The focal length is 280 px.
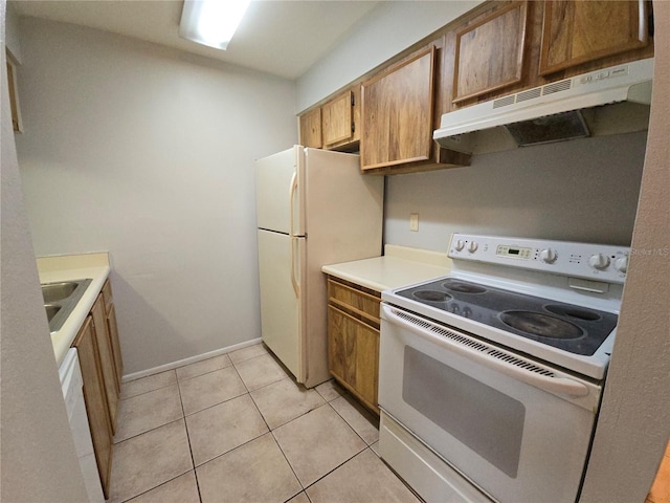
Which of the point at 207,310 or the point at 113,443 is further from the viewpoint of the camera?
the point at 207,310

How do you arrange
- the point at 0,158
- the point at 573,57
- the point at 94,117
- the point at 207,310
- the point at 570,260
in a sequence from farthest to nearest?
1. the point at 207,310
2. the point at 94,117
3. the point at 570,260
4. the point at 573,57
5. the point at 0,158

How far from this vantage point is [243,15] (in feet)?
5.42

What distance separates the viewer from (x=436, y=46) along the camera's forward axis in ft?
4.56

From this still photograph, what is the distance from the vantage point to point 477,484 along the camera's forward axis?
101cm

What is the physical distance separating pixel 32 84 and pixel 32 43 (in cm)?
24

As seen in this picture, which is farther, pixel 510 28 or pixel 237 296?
pixel 237 296

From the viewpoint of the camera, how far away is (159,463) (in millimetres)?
1442

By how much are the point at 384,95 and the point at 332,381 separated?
199cm

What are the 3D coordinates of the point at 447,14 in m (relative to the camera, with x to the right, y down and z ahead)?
(0.54, -1.15, 1.33)

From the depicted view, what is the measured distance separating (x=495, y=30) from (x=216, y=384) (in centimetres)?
264

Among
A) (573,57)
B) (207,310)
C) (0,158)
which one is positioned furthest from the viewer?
(207,310)

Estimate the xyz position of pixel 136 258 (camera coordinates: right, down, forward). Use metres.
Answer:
(-1.48, 0.05, 2.06)

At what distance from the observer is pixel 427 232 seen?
1873 mm

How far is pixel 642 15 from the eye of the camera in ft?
2.71

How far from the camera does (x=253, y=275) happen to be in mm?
2568

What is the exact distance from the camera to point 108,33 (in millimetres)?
1821

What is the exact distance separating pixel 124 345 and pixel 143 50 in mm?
2124

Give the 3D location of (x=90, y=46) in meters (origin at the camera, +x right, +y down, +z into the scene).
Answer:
(-1.58, -1.32, 1.79)

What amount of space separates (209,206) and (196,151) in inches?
17.3

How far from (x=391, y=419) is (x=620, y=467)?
900 mm

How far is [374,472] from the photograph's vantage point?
1394 mm

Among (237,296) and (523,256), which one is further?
(237,296)
